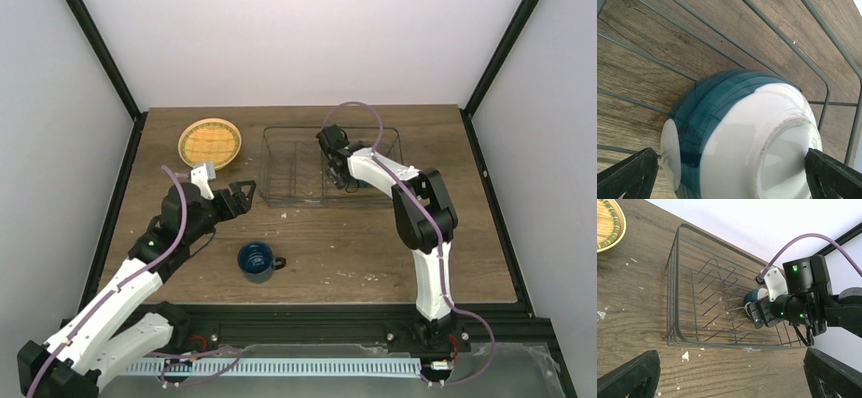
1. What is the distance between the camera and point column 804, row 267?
Maybe 27.8 centimetres.
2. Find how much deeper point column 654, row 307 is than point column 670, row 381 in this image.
By about 4.4 centimetres.
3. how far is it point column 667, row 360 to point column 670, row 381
About 3.7 centimetres apart.
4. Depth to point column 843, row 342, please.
67.3 centimetres, roughly.
